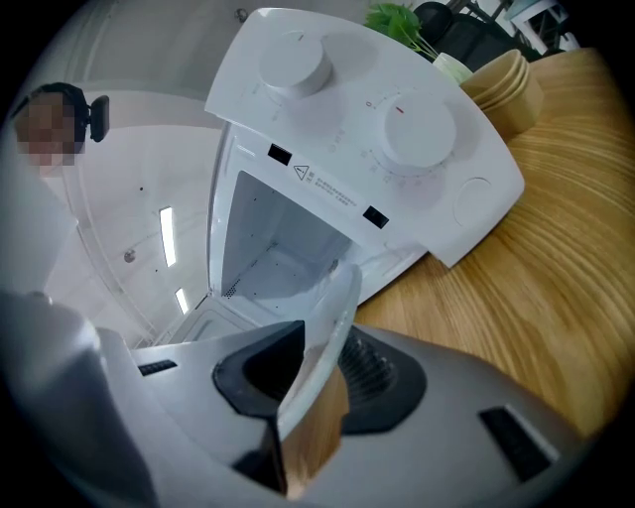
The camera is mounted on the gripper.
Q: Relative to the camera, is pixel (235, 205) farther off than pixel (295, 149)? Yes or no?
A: Yes
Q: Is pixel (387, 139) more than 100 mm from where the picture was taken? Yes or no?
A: No
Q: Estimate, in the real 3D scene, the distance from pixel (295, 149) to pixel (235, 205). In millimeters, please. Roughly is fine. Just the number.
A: 117
